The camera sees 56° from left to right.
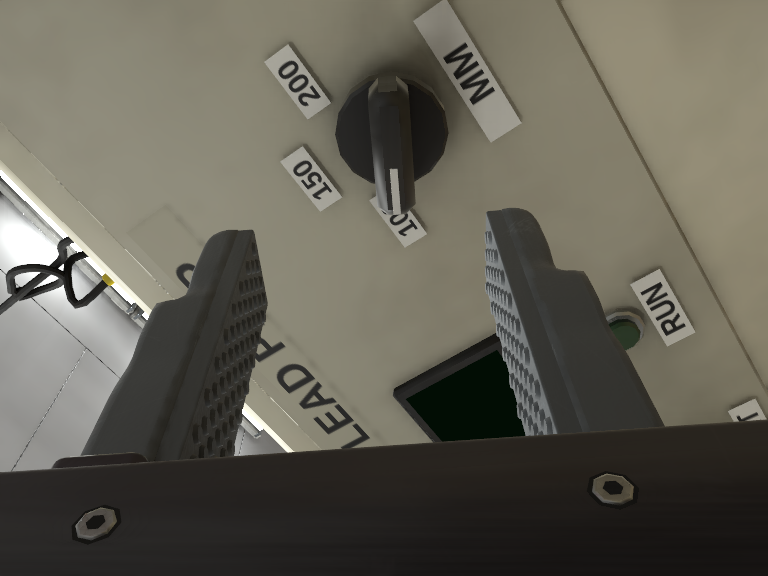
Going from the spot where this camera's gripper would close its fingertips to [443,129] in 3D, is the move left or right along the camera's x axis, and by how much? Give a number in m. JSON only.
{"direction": "right", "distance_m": 0.020}

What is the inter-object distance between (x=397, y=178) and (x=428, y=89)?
0.031 m

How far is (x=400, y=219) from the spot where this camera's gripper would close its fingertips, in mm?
78

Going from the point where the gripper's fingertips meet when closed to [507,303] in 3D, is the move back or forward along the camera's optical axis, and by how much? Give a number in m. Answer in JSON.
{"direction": "back", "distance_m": 0.034}

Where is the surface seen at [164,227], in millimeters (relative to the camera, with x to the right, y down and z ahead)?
(-73, -20, 242)

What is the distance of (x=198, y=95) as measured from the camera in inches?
8.67

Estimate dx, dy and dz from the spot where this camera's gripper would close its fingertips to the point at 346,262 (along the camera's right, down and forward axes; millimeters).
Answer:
(-10, -2, 86)

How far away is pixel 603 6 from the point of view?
0.688ft

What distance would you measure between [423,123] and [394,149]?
2.3 centimetres

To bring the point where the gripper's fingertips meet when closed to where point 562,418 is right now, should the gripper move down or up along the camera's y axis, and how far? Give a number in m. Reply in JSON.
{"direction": "down", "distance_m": 0.024}

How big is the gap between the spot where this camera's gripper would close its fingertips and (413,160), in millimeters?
66

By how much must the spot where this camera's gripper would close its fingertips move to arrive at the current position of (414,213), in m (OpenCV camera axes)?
(0.013, -0.018, 0.077)

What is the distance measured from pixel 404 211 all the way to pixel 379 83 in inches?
1.42

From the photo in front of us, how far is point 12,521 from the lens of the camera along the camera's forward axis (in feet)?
0.238

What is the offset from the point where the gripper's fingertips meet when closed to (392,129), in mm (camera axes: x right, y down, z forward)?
(5, -36, 30)

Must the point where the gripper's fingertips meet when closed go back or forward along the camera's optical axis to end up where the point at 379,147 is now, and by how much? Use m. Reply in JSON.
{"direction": "forward", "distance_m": 0.034}

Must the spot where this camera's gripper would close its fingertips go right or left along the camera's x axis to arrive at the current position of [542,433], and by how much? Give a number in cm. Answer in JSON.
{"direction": "right", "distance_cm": 2.6}

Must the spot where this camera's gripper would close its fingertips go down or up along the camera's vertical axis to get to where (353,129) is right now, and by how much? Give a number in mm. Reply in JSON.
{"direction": "up", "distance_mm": 40}

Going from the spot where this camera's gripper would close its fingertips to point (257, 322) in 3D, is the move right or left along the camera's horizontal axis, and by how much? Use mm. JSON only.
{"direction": "left", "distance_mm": 24}

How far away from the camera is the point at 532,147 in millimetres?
229
